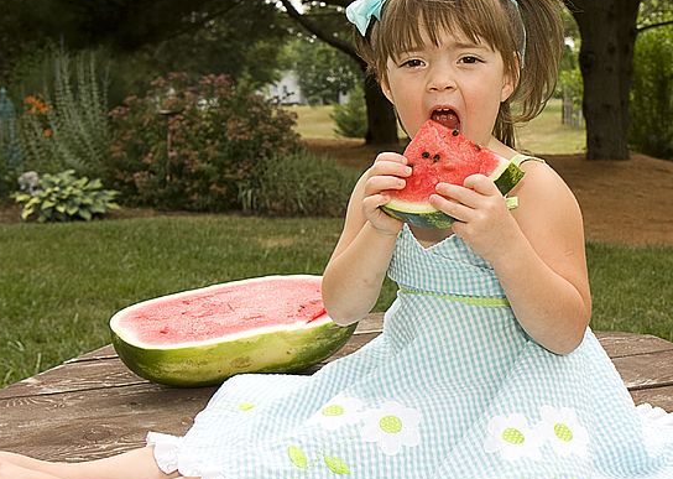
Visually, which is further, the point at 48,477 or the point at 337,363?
the point at 337,363

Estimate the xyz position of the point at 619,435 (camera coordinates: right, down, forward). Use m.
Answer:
(0.65, 0.45, 2.36)

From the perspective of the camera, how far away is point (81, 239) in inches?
346

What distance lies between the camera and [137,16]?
14853mm

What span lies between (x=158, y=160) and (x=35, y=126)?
198 cm

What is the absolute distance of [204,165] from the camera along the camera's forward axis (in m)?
11.2

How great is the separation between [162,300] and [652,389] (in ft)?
5.67

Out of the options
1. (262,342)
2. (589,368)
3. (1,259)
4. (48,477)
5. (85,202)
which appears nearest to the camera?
(48,477)

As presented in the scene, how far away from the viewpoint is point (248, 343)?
10.5ft

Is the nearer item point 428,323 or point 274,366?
point 428,323

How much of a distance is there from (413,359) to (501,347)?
20cm

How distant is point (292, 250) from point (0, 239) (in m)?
2.58

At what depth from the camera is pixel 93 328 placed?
583 cm

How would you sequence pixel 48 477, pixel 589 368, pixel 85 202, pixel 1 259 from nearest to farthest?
1. pixel 48 477
2. pixel 589 368
3. pixel 1 259
4. pixel 85 202

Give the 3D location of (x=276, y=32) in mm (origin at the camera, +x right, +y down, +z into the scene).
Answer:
(-1130, -3896, 19375)

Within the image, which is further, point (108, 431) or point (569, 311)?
point (108, 431)

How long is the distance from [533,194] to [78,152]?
35.4 ft

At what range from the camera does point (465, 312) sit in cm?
232

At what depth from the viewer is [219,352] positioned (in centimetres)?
317

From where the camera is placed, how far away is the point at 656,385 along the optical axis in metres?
3.17

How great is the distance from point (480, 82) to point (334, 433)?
82 cm

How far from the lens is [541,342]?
7.22ft

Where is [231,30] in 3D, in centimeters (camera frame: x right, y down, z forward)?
(-200, -400, 1969)
